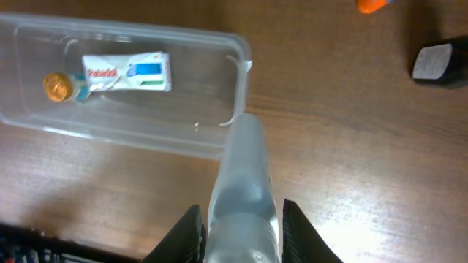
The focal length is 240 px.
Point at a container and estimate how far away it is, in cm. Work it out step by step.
Position in the image: (174, 121)
Edges: (114, 142), (127, 23)
Size in pixels = sqrt((127 - 114)**2 + (142 - 23)**2) = 120 px
Real size ~ 18.8 cm
Distance from the camera = focal length * real size / size in pixels = 240 * 18.8 / 120 = 37.6 cm
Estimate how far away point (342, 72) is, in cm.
31.4
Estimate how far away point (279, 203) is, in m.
0.37
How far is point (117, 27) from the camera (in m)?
0.35
